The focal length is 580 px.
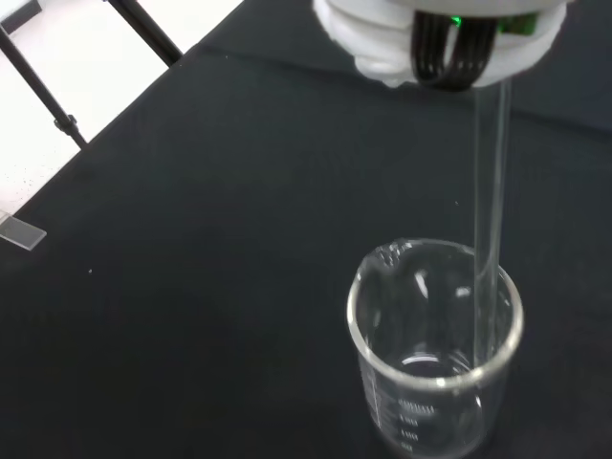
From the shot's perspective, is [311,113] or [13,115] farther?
[13,115]

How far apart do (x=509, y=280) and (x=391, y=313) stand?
0.061 m

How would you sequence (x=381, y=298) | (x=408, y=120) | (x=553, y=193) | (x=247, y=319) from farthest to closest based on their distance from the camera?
1. (x=408, y=120)
2. (x=553, y=193)
3. (x=247, y=319)
4. (x=381, y=298)

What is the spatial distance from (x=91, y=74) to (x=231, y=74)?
160.1 cm

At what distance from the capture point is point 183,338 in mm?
356

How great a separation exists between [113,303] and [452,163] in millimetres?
249

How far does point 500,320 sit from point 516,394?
3.33 inches

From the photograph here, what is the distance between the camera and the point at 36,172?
1.711 metres

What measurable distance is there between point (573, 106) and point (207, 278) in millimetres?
290

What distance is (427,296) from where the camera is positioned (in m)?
0.274

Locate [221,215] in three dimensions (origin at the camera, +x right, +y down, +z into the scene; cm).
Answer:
(-6.2, -1.1, 41.5)

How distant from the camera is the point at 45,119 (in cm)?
187.3

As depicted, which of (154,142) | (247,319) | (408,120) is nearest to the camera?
(247,319)

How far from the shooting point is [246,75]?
51.9 cm

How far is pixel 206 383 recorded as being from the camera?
0.334 metres

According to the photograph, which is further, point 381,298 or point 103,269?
point 103,269

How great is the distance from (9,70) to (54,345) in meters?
2.054

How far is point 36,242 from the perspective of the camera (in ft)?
1.399

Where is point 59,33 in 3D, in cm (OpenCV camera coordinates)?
(-90.5, -71.5, 214.3)

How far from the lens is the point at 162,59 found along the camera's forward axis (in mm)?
575

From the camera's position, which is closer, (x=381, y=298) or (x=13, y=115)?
(x=381, y=298)

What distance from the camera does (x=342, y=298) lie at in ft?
1.166

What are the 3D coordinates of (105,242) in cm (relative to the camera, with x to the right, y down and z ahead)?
(-14.4, 0.9, 41.5)
